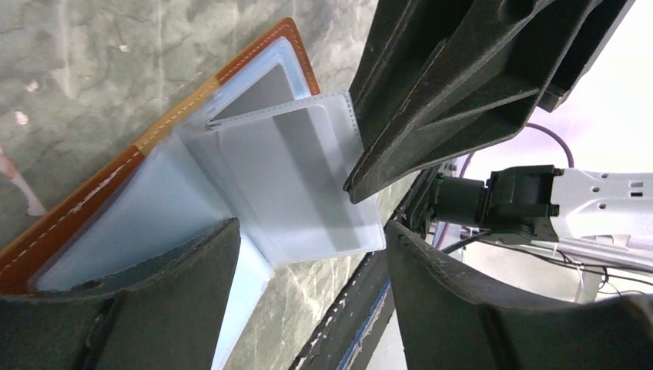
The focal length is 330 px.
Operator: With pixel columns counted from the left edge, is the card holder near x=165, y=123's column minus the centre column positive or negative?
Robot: Negative.
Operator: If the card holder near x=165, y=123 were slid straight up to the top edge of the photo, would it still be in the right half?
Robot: No.
